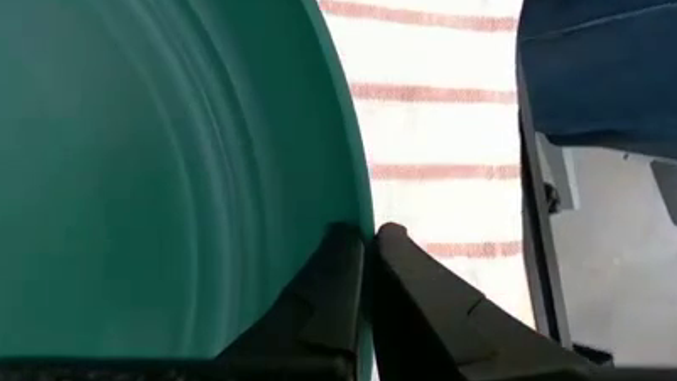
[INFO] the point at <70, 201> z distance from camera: 14.3 centimeters
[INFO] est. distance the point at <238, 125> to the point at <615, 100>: 44.6 centimeters
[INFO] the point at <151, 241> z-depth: 14.6 centimeters
